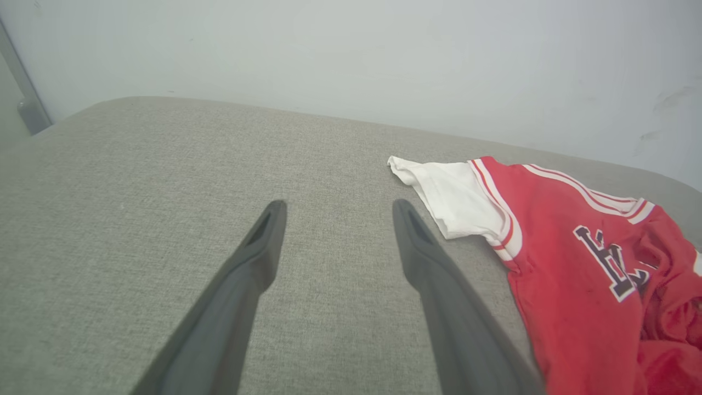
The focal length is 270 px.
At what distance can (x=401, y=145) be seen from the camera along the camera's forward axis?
1.225ft

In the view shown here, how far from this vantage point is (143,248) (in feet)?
0.65

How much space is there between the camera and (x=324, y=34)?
0.50 meters

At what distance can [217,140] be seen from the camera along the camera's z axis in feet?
1.05

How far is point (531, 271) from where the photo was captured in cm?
21.3

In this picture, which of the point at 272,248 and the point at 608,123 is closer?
the point at 272,248

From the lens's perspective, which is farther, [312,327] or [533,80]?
[533,80]

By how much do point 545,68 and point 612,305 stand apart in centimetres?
53.0

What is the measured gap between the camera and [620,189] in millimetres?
373

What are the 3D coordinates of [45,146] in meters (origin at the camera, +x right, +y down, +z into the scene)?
(-0.338, -0.048, 0.284)

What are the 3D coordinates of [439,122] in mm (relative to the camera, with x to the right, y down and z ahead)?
(205, -150, 610)

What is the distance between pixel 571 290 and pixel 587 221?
0.09 meters

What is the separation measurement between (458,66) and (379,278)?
0.50 metres

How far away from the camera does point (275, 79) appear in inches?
21.91

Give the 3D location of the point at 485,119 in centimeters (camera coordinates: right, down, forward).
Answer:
(30.9, -15.6, 60.4)

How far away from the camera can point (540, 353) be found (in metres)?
0.17

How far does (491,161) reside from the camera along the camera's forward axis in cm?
33.8

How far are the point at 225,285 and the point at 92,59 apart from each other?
744mm

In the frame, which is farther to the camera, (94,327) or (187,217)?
(187,217)

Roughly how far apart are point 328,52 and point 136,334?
0.52 metres

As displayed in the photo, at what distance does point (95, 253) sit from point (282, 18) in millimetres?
472

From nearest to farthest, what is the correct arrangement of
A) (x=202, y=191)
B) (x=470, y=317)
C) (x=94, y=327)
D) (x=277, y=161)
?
1. (x=470, y=317)
2. (x=94, y=327)
3. (x=202, y=191)
4. (x=277, y=161)

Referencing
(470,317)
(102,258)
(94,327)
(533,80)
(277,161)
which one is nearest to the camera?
(470,317)
